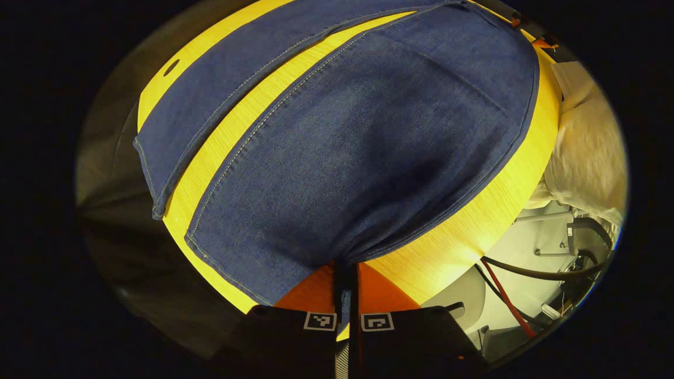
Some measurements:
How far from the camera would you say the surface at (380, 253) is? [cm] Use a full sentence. The camera is separated from the surface at (380, 253) by 11.7 cm.
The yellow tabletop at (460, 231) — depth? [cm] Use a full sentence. Relative to the camera, the yellow tabletop at (460, 231) sits at a depth of 10.9 cm.
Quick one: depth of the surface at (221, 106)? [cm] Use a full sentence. The surface at (221, 106) lies at roughly 13.8 cm from the camera.
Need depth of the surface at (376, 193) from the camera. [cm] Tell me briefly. The camera depth at the surface at (376, 193) is 11.8 cm.
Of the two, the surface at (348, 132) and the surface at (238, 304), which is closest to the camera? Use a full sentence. Looking at the surface at (348, 132) and the surface at (238, 304), what sits nearer the lens is the surface at (348, 132).
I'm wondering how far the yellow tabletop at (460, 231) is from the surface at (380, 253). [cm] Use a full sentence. The surface at (380, 253) and the yellow tabletop at (460, 231) sit about 6.1 cm from each other.
